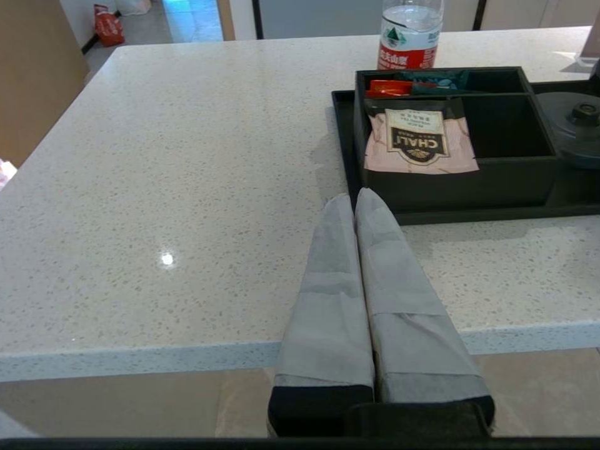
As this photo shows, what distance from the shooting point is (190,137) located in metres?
0.482

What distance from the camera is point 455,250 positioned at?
342mm

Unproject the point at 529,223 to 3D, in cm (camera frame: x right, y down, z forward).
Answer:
(20.7, -0.2, 35.9)

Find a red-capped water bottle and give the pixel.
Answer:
[409,31]

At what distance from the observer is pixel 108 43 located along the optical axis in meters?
2.830

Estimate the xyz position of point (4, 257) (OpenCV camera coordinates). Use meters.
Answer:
(-0.257, 0.029, 0.365)

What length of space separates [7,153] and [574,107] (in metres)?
1.886

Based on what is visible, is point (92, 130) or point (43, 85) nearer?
point (92, 130)

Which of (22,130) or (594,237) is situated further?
(22,130)

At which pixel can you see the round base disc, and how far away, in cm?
(594, 127), 42.8 cm

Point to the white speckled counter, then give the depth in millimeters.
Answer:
(166,188), 420 millimeters

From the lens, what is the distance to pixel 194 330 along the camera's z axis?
11.91 inches

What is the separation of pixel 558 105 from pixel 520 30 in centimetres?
32.1

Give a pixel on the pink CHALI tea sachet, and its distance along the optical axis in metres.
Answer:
(420, 138), 0.333 metres

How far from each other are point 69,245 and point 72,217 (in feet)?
0.121

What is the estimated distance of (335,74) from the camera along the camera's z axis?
0.590 meters

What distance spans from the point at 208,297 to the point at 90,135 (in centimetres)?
29.7

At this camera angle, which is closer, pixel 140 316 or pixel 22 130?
pixel 140 316

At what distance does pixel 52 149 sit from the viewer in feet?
1.577

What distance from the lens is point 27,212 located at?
1.331 feet

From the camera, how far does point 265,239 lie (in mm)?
364
